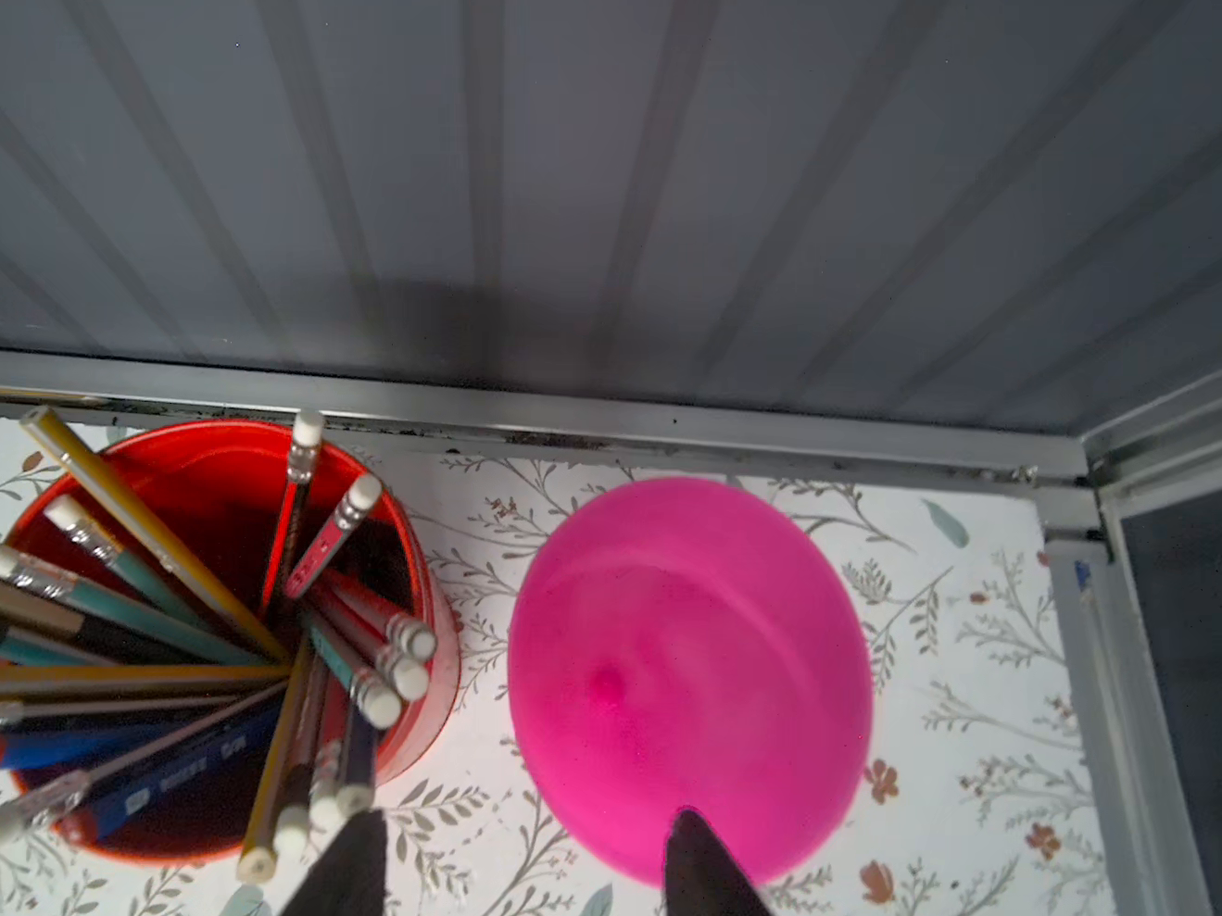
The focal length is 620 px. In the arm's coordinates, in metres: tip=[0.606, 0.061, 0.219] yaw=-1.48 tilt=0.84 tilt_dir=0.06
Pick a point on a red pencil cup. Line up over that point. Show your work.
Red pencil cup: pixel (210, 469)
Where the gripper would land: (504, 782)
Offset right in the picture ≈ -0.090 m
Offset up in the picture ≈ 0.088 m
Picture right, in the arm's axes = (cos(yaw), sin(yaw)) = (cos(-1.48), sin(-1.48)) = (0.091, -0.996)
Picture up, in the arm's axes = (-sin(yaw), cos(yaw)) = (0.996, 0.091)
Move = offset right * picture right + offset up * picture up = -0.090 * (0.091, -0.996) + 0.088 * (0.996, 0.091) = (0.079, 0.098) m
Goal = tip + move = (0.606, 0.061) + (0.079, 0.098) = (0.685, 0.159) m
Distance to move = sqrt(0.079^2 + 0.098^2) = 0.126 m
Lined up to begin with (within 0.02 m)? 0.126 >= 0.02, so no
